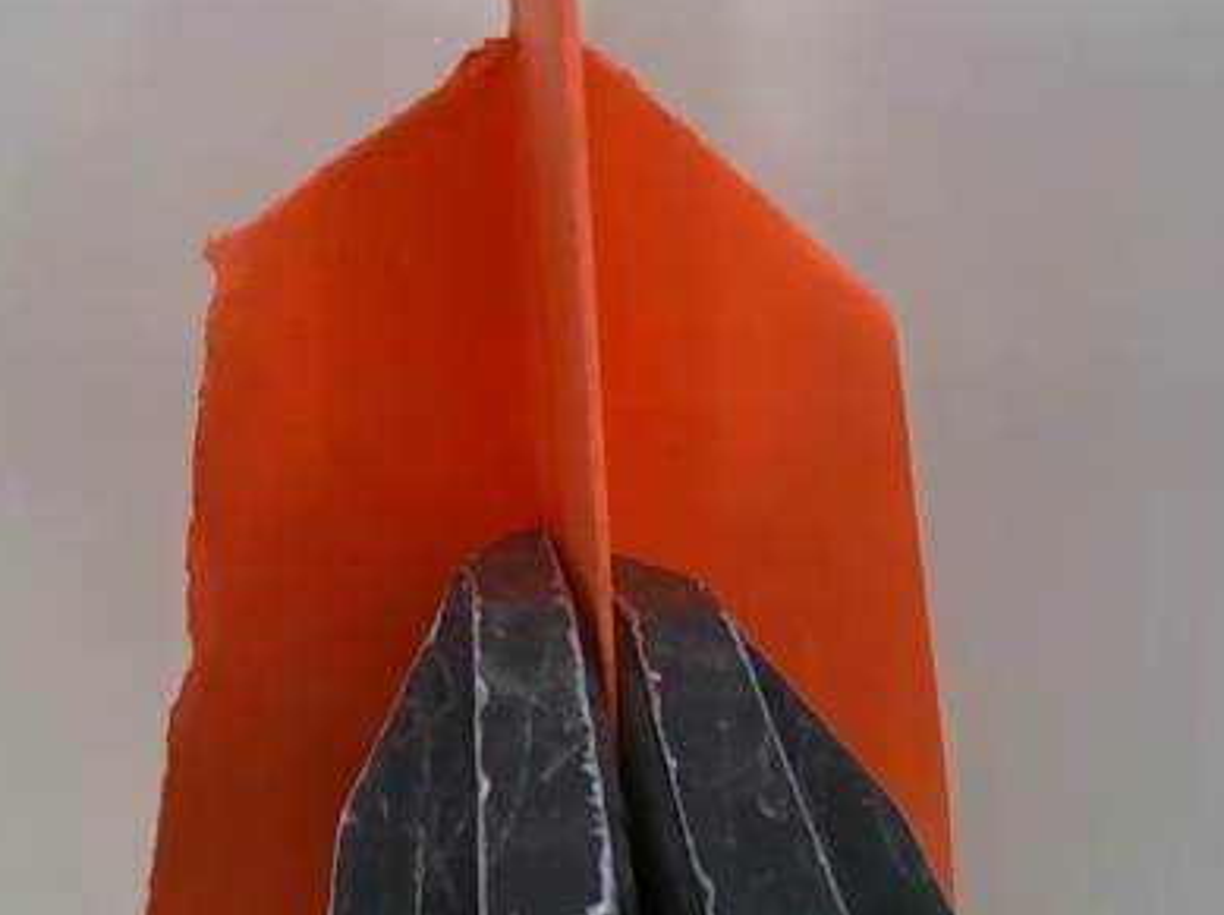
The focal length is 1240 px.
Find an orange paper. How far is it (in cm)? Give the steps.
Pixel: (404, 422)
Endpoints: (205, 374), (907, 446)
Span in pixels = √((907 - 205)² + (446 - 374)²) = 706 px
Physical span ≈ 6.5 cm
Depth = focal length · physical span / span in pixels = 1240 · 6.5 / 706 = 11.4 cm
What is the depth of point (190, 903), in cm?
10.1
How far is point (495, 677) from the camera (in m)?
0.073
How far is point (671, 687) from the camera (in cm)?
7.2
